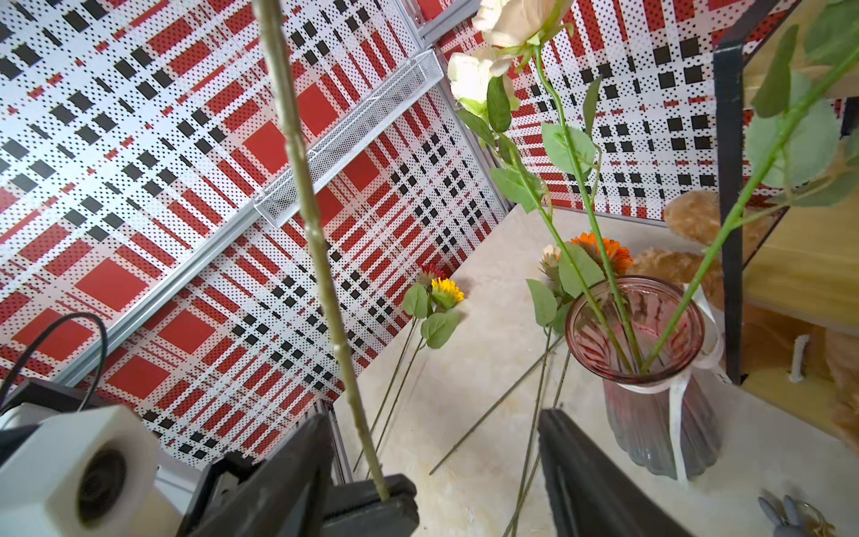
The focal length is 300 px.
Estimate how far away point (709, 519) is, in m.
0.300
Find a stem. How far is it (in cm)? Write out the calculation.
Position in the image: (538, 49)
Edges: (536, 46), (641, 362)
Apparent span = √((641 - 536)² + (362 - 46)²) = 333 px
Actual span ≈ 28.5 cm
Distance from the camera = focal length × actual span / apparent span = 300 × 28.5 / 333 = 25.7 cm
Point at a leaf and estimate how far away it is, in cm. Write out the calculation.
Position in the image: (440, 325)
Edges: (425, 340), (455, 310)
Apparent span = √((455 - 425)² + (340 - 310)²) = 42 px
Actual span ≈ 9.1 cm
Distance from the camera = focal length × actual span / apparent span = 300 × 9.1 / 42 = 65.0 cm
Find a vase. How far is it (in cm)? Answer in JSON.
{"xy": [636, 412], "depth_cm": 28.7}
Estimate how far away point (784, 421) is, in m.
0.313
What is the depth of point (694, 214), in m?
0.387
